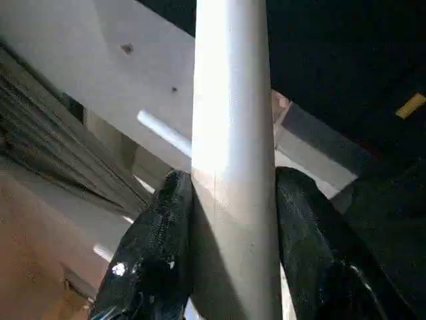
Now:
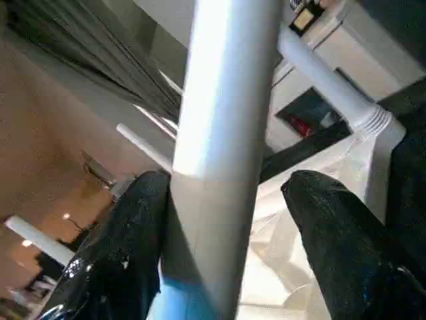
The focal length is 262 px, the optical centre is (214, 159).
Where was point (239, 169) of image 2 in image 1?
moved
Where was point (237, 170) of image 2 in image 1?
moved
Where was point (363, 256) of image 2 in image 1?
on the gripper
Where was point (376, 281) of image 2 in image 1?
on the gripper
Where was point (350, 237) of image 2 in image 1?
on the gripper
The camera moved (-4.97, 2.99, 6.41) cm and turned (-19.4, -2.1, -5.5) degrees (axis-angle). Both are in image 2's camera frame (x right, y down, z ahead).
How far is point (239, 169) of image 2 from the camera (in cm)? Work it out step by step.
Same point in image 1: it moved, so can't triangulate
Depth by eye ≈ 7.7 cm
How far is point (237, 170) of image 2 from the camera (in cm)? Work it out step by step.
Same point in image 1: it moved, so can't triangulate
Depth by eye ≈ 7.7 cm
